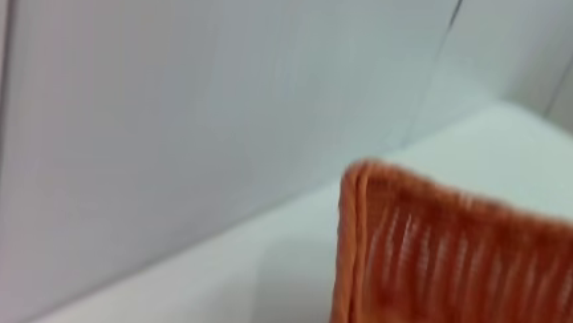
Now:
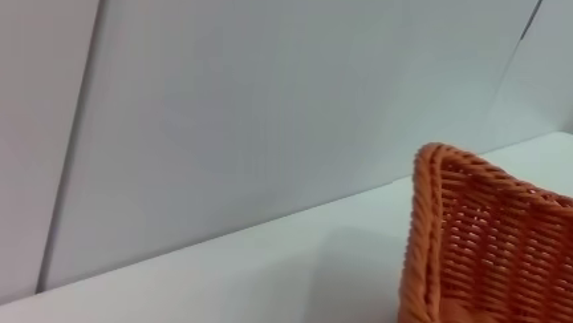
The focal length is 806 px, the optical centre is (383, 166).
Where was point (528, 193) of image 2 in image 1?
[455, 203]
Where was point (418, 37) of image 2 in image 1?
[341, 53]
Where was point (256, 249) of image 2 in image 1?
[194, 275]
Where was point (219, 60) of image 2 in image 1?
[134, 114]
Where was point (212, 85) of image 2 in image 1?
[130, 138]
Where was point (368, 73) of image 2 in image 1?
[292, 95]
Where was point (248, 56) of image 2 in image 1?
[164, 105]
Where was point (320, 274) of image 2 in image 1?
[258, 295]
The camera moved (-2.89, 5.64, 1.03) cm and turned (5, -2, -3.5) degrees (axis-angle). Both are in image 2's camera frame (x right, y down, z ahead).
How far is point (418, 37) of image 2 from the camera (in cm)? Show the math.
Match in image 1: (341, 53)
Lens distortion: small
Corrected for the turn = (341, 53) rotated by (-5, 2, 3.5) degrees = (374, 123)
Disparity in y = 123 − 37 = 86 px
Pixels from centre = 123 − 166 = -43 px
Depth = (focal length × move down − pixels from centre × move ahead) ÷ disparity = (806 × 5.64 − (-43) × 1.03) ÷ 86 = (4545.84 − (-44.29)) ÷ 86 = 4590.13 ÷ 86 = 53.4 cm
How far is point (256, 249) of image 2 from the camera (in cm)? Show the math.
Match in image 1: (194, 275)
Lens distortion: small
Corrected for the turn = (194, 275) rotated by (-5, 2, 3.5) degrees = (212, 335)
Disparity in y = 335 − 249 = 86 px
Pixels from centre = 335 − 166 = 169 px
Depth = (focal length × move down − pixels from centre × move ahead) ÷ disparity = (806 × 5.64 − 169 × 1.03) ÷ 86 = (4545.84 − 174.07) ÷ 86 = 4371.77 ÷ 86 = 50.8 cm
